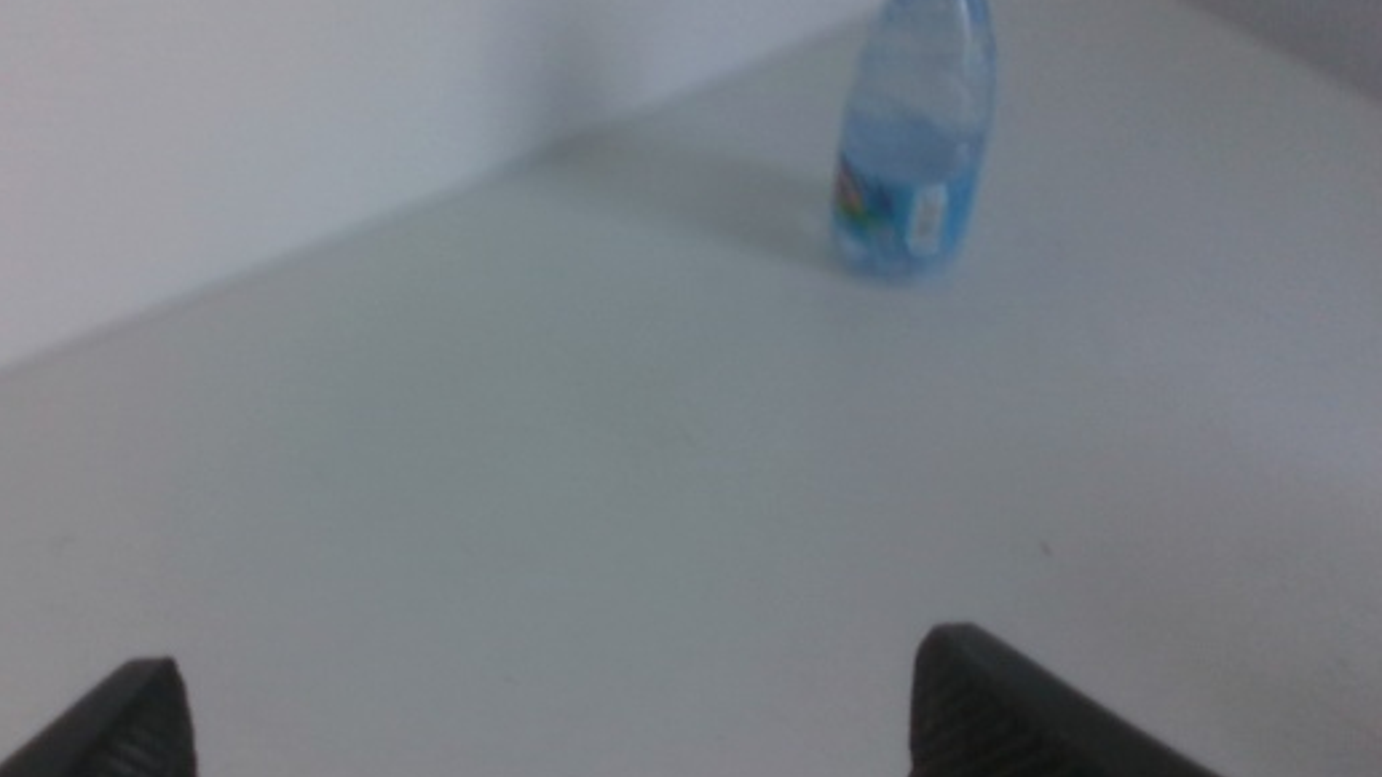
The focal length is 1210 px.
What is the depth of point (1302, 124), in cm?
64.6
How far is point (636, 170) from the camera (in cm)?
66.3
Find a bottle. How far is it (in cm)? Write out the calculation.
Position in the image: (919, 100)
Edges: (849, 96), (990, 113)
Size in the image = √((990 - 849)² + (113 - 96)²) = 142 px
True size ≈ 6.1 cm
Distance = focal length × true size / size in the image = 1210 × 6.1 / 142 = 52.0 cm
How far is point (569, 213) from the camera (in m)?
0.643
